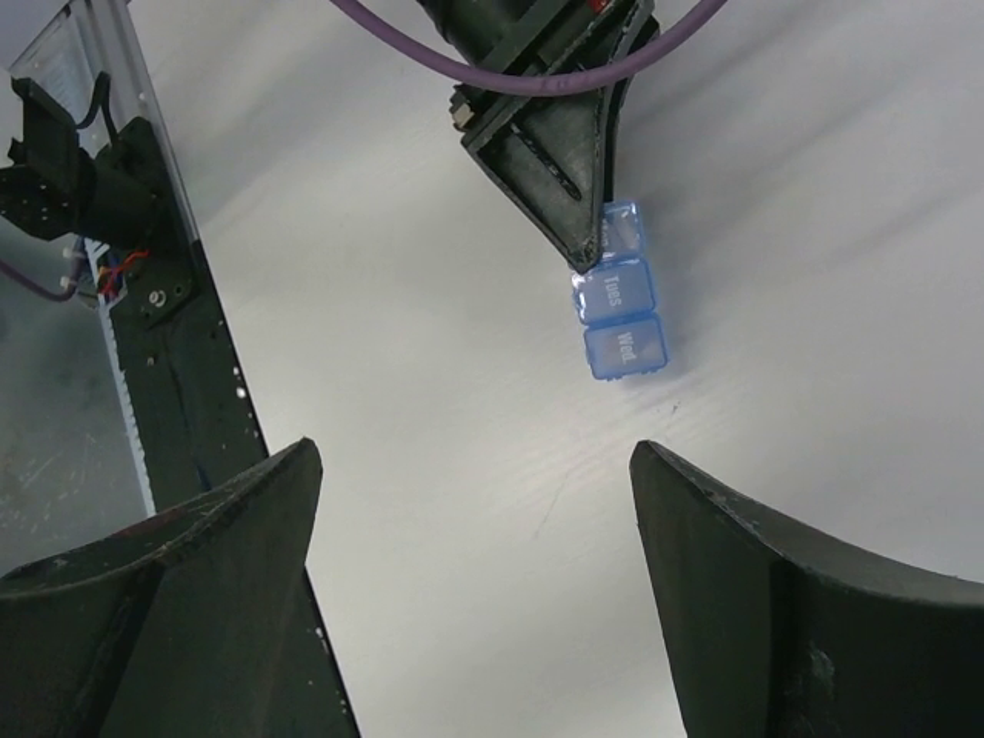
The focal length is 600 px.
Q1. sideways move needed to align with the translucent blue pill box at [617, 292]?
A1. 0.066 m to the right.

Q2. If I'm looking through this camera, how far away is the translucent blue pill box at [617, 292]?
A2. About 0.299 m.

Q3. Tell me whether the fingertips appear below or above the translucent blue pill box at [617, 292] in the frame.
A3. Below.

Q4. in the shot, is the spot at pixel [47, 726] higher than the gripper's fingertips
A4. No.

